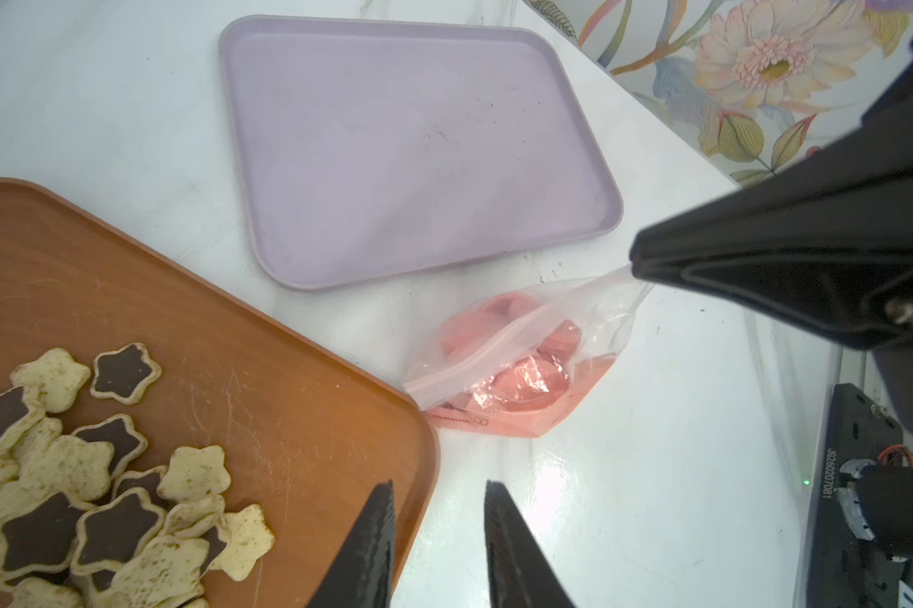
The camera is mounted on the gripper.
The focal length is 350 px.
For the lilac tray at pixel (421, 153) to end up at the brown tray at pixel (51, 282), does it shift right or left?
left
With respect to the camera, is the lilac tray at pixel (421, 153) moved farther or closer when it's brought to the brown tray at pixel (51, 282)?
closer
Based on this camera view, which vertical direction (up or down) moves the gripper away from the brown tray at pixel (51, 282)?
down
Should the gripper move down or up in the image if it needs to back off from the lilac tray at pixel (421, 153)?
down
